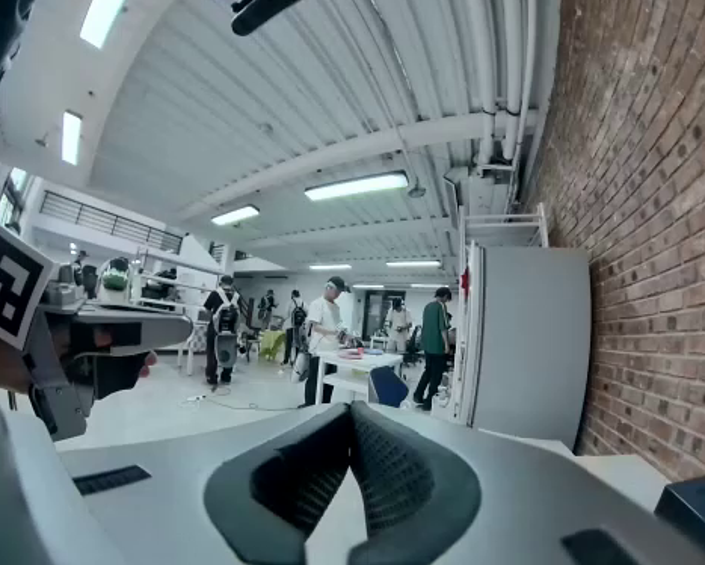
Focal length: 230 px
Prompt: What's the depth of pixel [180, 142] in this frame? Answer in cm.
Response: Somewhere near 221.9 centimetres.

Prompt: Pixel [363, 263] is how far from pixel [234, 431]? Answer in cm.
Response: Roughly 481.3 centimetres.

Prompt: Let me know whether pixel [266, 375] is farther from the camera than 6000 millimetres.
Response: No.

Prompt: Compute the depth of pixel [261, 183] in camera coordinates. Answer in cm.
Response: Looks like 293.8 centimetres.

